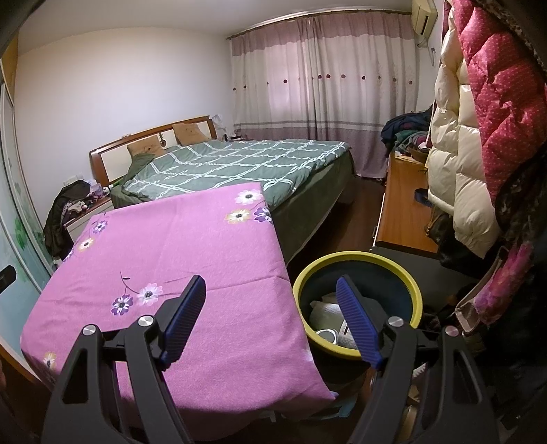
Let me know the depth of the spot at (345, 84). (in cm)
235.1 centimetres.
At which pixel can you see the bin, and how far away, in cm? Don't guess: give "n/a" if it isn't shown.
(416, 292), 29.9 centimetres
